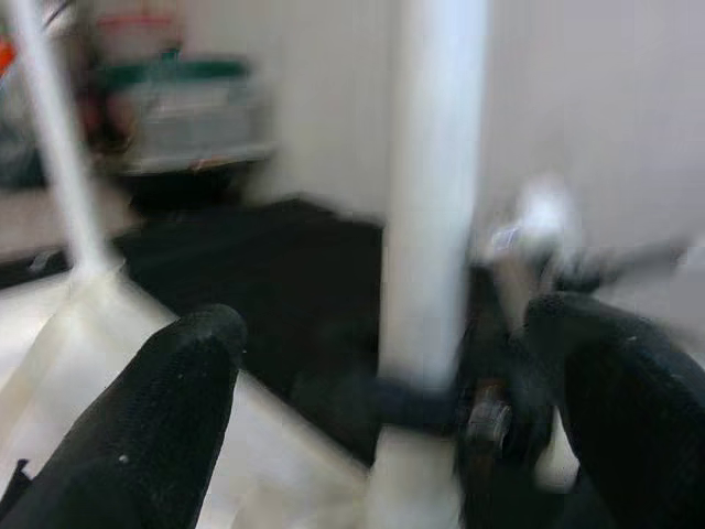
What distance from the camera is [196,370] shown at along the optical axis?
76 mm

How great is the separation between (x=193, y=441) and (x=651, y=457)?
69mm

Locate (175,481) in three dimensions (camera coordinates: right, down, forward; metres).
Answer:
(-0.027, 0.033, 0.067)

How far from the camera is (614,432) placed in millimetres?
71

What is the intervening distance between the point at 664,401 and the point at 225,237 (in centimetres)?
85.9

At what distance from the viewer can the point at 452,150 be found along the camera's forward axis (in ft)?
0.66

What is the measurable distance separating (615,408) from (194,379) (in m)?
0.07

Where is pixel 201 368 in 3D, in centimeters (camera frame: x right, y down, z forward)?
(-2.6, 1.8, 7.7)

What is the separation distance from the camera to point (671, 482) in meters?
0.06

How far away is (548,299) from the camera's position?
0.09m

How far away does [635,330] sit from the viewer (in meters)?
0.07

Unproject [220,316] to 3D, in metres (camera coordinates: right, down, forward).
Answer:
(-0.027, 0.011, 0.091)

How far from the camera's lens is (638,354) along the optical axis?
6.9cm

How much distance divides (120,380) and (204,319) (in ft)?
0.07

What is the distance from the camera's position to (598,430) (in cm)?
7.5

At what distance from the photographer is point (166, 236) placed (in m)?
0.88

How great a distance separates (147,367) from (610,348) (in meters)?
0.07
